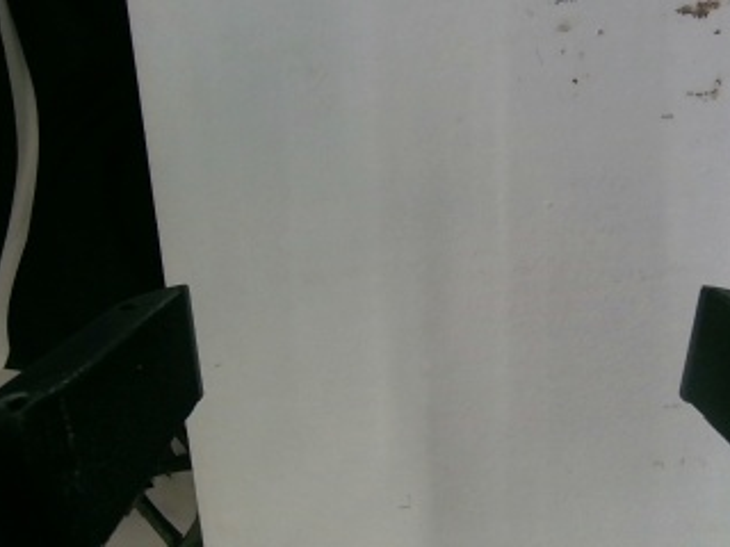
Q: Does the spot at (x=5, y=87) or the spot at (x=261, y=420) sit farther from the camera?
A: The spot at (x=5, y=87).
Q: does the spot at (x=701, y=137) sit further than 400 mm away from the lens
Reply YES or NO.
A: NO.
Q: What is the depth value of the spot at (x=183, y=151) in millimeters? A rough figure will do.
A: Approx. 222 mm.
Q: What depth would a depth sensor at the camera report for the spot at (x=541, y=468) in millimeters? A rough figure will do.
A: Approx. 221 mm.
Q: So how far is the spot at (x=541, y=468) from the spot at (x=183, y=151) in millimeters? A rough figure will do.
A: Approx. 215 mm.
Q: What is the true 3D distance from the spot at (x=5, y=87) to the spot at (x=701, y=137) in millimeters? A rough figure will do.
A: Approx. 372 mm.
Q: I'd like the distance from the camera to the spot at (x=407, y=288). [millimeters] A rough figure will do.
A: Approx. 218 mm.
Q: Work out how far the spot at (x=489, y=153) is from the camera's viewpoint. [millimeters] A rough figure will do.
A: Approx. 208 mm.
